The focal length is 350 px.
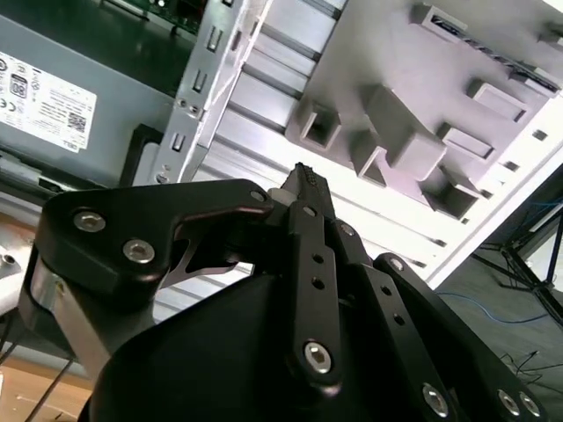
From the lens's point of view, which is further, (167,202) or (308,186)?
(308,186)

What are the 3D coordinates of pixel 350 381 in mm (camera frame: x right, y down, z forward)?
(15, 36, 72)

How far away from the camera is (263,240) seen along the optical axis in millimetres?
115

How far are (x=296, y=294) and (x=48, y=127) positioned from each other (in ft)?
0.68

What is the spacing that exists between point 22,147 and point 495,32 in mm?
381

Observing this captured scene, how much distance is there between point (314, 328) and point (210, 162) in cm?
33.5

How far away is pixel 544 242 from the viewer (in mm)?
1239

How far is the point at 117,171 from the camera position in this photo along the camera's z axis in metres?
0.23

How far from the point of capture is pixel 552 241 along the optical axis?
4.046 ft

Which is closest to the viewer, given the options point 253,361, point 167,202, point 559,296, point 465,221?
point 253,361

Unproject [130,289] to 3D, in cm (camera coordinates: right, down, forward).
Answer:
(-3.0, 1.7, 7.0)

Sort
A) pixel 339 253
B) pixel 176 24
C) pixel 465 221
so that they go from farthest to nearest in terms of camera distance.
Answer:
pixel 465 221, pixel 176 24, pixel 339 253

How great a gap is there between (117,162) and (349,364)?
19.8 cm

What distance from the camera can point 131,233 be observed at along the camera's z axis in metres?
0.08

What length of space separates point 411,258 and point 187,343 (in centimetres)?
42.8

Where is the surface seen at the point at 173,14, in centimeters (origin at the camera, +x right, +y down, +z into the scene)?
(-9.3, -16.9, 30.1)

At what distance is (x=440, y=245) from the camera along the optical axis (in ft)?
1.43

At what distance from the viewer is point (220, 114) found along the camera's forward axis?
35.1 cm

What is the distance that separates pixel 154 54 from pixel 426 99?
0.812 ft

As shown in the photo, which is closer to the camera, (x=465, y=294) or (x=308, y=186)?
(x=308, y=186)

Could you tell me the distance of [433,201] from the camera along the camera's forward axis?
1.223ft

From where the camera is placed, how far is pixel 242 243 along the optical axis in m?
0.12

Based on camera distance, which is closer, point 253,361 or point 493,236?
point 253,361
